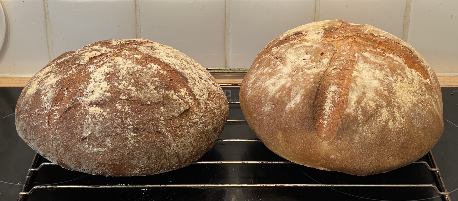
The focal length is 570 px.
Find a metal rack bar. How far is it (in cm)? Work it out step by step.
Location: (240, 186)
Edge pixels: (19, 193), (445, 193)
Span in the image = 445 - 19 = 426 px
True span ≈ 47.8 cm
Depth = focal length · true span / span in the image = 570 · 47.8 / 426 = 64.0 cm
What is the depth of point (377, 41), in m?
0.69
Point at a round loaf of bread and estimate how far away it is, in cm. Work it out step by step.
Location: (122, 108)
Edge pixels: (17, 110), (228, 106)
Span in the image = √((228 - 17)² + (110 - 106)²) = 211 px
True span ≈ 24.0 cm
Depth = focal length · true span / span in the image = 570 · 24.0 / 211 = 64.8 cm
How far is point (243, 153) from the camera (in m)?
0.73
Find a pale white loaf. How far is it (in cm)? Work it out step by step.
Location: (343, 98)
Edge pixels: (243, 83), (440, 114)
Span in the image = √((440 - 243)² + (114 - 83)²) = 199 px
True span ≈ 22.9 cm
Depth = focal length · true span / span in the image = 570 · 22.9 / 199 = 65.6 cm
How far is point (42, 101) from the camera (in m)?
0.65
